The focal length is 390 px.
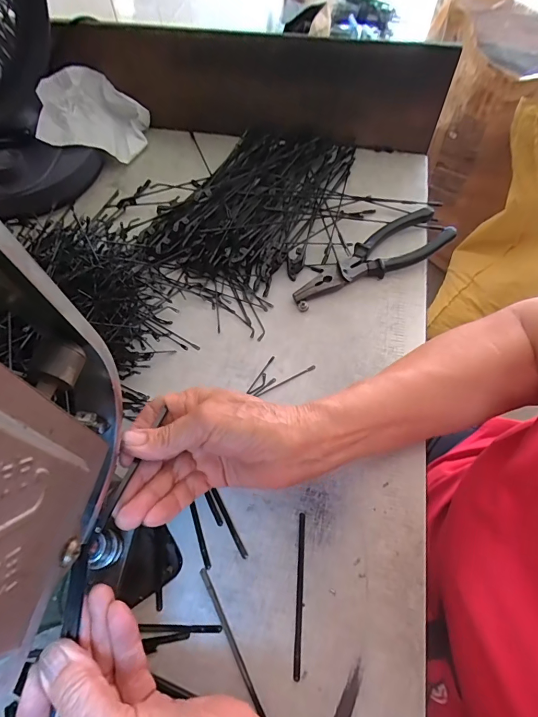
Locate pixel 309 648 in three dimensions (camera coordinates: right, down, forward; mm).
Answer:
(27, 192, 258)

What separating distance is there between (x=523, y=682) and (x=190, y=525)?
0.712ft

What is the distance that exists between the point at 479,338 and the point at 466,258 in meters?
0.96

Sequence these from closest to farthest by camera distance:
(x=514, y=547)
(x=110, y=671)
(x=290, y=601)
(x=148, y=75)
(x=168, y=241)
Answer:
(x=110, y=671)
(x=514, y=547)
(x=290, y=601)
(x=168, y=241)
(x=148, y=75)

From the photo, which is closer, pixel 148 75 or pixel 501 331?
pixel 501 331

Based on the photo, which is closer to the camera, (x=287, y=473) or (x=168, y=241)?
(x=287, y=473)

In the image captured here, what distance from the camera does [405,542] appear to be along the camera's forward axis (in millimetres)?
288

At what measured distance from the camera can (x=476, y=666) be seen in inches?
9.78

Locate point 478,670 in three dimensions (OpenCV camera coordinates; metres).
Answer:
(0.133, 0.198, 0.248)

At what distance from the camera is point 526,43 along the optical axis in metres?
0.96

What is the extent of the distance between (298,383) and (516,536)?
18.8cm

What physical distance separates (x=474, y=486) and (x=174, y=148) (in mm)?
506

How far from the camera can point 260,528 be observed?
0.963ft

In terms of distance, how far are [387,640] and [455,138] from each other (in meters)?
1.07

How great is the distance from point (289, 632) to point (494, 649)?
12.4 centimetres

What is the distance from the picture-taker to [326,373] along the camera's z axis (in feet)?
1.16

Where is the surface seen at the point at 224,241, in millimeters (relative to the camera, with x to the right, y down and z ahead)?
(-45, -120, 403)

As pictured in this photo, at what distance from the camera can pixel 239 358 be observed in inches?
14.29

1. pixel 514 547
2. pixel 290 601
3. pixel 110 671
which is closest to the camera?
pixel 110 671

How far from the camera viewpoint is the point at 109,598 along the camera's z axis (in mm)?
220

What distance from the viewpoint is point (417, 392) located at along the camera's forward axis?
274mm

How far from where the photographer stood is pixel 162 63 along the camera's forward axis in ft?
1.50

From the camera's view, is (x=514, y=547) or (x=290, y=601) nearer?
(x=514, y=547)
